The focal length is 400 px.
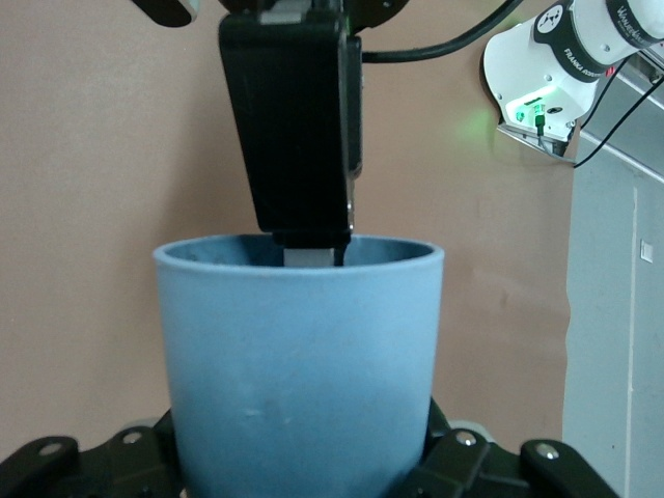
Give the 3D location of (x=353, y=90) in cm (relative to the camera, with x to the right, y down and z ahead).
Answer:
(0.5, -4.7, 11.5)

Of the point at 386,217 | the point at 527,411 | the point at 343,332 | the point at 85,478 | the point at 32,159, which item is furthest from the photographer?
the point at 527,411

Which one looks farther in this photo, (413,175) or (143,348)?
(413,175)

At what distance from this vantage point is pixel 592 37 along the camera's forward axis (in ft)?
1.69

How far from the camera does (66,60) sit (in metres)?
0.39

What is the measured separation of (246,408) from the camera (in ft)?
0.27

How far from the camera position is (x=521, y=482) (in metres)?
0.10

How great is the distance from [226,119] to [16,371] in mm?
316

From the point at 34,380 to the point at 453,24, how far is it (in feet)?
2.34

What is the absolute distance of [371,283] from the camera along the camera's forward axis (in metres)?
0.08

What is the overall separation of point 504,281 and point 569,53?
33.3 cm

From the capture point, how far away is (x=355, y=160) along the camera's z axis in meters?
0.12

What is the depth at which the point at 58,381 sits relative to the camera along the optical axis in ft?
1.18

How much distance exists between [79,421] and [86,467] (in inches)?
12.85

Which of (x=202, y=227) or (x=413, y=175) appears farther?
(x=413, y=175)

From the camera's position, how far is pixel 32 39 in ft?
1.24

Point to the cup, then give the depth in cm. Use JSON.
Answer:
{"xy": [299, 362], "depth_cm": 7.8}

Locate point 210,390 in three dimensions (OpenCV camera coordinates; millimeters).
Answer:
(-26, 29, 83)
